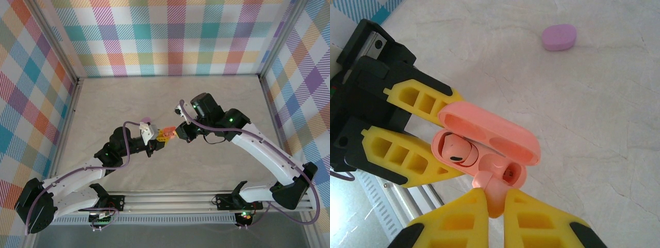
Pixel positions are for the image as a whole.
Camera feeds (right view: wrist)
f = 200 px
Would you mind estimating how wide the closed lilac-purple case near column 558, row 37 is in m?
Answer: 0.058 metres
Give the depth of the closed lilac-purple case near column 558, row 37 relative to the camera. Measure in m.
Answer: 0.354 metres
